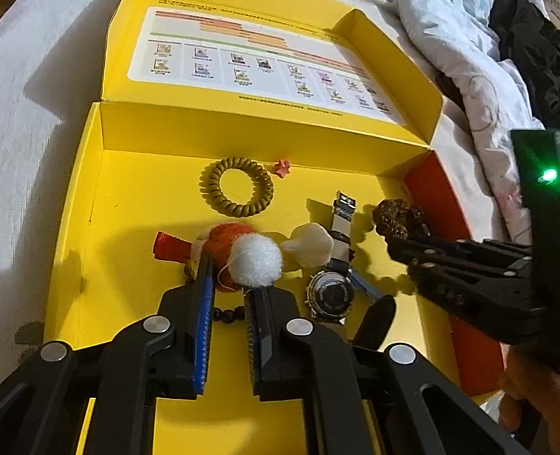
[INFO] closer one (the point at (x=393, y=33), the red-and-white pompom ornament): red-and-white pompom ornament
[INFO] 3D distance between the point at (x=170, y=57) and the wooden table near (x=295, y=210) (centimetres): Not in view
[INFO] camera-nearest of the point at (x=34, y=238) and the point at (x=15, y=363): point at (x=15, y=363)
